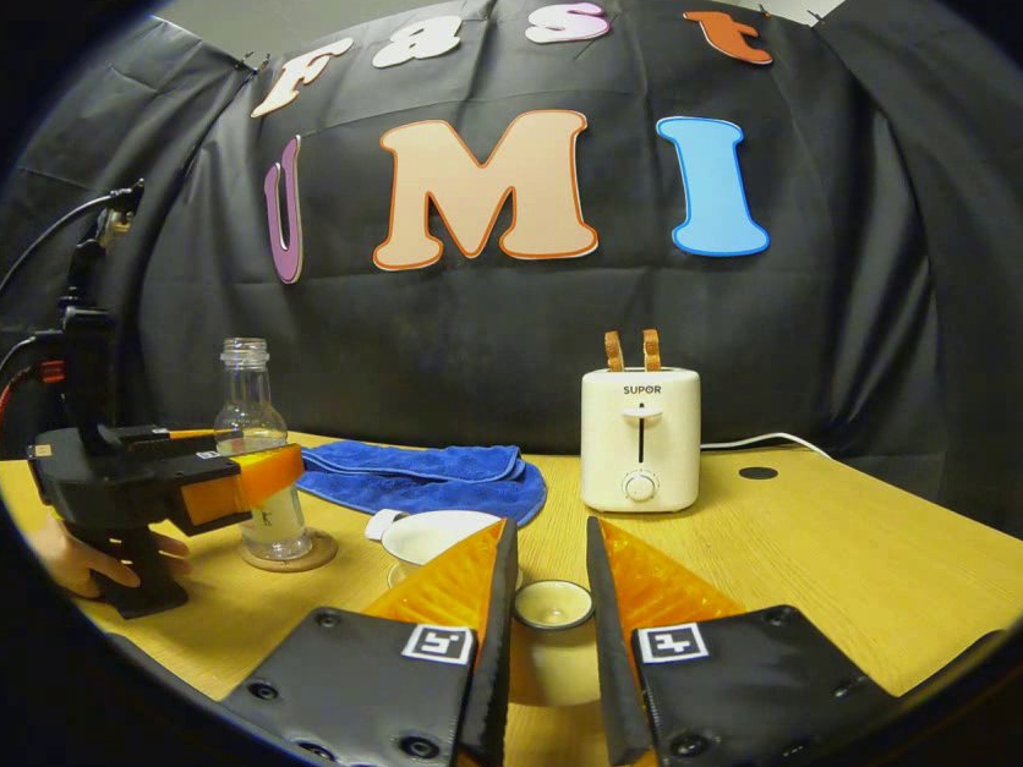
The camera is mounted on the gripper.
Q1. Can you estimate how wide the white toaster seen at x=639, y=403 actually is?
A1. 0.127 m

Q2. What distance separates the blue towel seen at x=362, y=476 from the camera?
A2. 0.443 m

